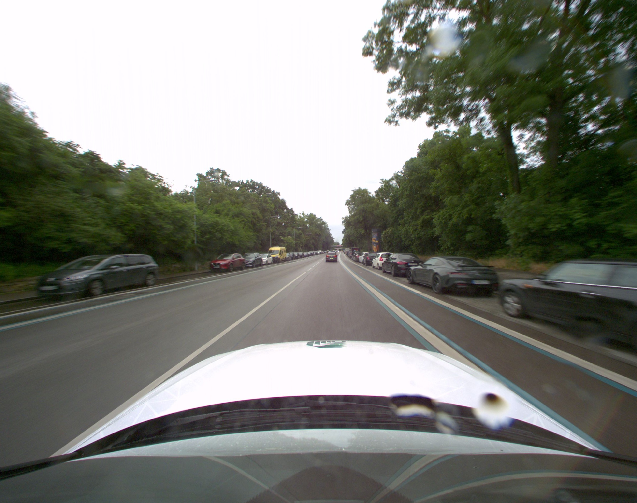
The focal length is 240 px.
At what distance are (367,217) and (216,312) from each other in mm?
37724

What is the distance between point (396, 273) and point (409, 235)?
15.5 meters

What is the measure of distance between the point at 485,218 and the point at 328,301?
1515cm

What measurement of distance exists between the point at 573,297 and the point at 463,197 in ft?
58.5

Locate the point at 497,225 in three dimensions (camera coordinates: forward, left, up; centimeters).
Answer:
(1851, -1351, 189)

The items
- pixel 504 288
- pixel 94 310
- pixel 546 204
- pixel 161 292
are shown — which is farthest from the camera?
pixel 546 204

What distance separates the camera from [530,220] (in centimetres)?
1187

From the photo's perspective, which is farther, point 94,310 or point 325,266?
point 325,266

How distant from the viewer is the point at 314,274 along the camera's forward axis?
1604 centimetres

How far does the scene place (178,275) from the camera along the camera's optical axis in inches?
694

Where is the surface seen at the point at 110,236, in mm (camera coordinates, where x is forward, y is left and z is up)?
(13379, 11948, 732)

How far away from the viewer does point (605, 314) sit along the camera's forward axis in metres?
3.72

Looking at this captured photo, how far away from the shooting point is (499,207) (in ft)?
45.6

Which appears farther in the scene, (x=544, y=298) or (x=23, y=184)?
(x=23, y=184)

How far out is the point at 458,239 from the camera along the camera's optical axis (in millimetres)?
22602

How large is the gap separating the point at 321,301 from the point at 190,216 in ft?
47.2

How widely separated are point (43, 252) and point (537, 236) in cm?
2741

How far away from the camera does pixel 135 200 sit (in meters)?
14.5

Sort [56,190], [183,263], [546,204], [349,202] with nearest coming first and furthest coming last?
[546,204] → [56,190] → [183,263] → [349,202]

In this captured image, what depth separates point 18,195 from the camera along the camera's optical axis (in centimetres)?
1144

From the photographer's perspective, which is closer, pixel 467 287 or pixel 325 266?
pixel 467 287

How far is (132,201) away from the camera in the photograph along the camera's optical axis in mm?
14750

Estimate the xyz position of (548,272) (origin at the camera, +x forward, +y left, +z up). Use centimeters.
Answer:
(485, -459, -45)
